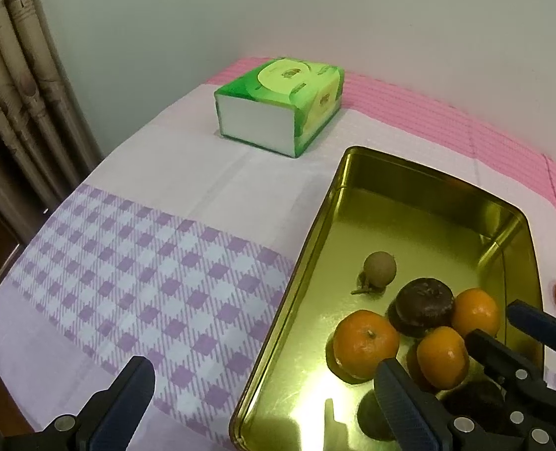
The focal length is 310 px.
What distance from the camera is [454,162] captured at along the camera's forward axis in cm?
32.0

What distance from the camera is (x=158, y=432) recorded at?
144mm

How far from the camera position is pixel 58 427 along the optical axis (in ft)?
0.173

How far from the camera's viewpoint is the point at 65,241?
244 millimetres

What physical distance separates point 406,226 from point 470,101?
0.322 metres

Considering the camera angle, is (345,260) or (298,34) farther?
(298,34)

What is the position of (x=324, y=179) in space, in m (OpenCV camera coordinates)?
(0.043, -0.044, 0.284)

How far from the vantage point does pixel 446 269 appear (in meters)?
0.222

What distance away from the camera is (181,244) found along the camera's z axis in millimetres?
235

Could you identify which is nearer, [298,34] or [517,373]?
[517,373]

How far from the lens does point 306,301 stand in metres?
0.205

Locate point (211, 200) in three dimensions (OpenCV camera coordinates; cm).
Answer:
(-5.8, -2.3, 26.6)

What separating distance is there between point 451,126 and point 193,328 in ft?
1.375

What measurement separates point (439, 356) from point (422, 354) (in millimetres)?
12

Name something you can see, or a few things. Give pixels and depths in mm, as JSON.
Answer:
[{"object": "green tissue box", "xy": [282, 103], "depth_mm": 269}, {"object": "gold metal tray", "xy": [436, 178], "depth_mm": 231}]

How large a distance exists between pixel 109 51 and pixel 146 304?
742 mm

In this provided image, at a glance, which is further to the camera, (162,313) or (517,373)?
(162,313)

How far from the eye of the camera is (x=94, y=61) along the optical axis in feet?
2.133
